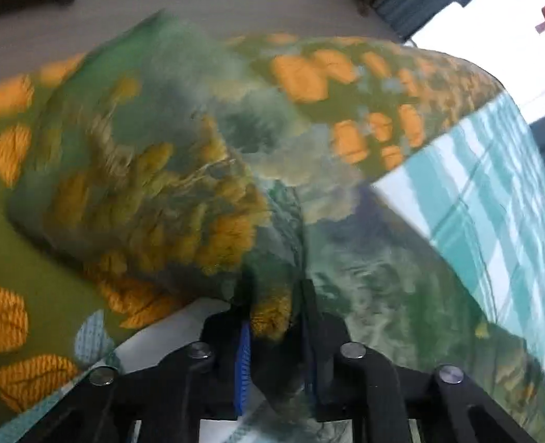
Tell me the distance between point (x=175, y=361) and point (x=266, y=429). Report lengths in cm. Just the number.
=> 7.8
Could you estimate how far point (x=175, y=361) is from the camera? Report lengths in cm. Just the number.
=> 7.1
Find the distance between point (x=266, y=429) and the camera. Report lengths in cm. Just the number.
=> 12.0
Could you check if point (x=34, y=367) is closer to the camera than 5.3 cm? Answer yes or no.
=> No
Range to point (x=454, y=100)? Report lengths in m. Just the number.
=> 0.419
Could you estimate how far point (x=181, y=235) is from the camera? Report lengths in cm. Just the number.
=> 9.9
